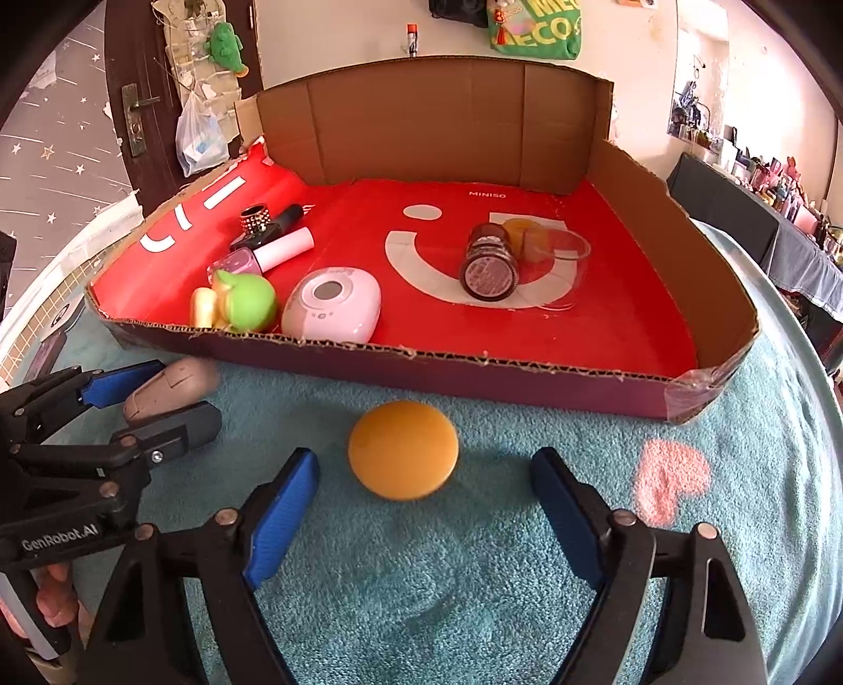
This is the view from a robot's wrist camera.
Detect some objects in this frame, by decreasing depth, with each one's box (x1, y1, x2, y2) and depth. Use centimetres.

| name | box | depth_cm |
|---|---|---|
| red cardboard box | [88, 57, 758, 422] | 28.7 |
| pink nail polish bottle | [207, 228, 314, 284] | 18.8 |
| dark glass jar | [460, 223, 518, 302] | 15.6 |
| pink white round device | [281, 267, 381, 343] | 13.8 |
| green toy figure | [212, 270, 277, 332] | 13.5 |
| orange round lid | [348, 400, 458, 501] | 10.3 |

